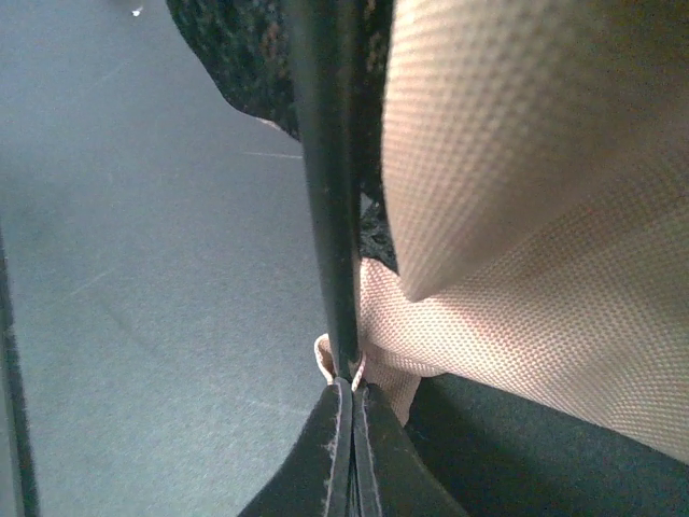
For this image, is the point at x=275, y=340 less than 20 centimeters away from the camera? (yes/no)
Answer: Yes.
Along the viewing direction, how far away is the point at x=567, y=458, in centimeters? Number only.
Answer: 9
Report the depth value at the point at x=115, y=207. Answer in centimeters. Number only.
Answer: 18
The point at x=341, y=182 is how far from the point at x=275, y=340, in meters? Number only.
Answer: 0.08
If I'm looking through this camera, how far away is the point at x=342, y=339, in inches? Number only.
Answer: 3
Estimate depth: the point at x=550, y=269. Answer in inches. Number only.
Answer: 3
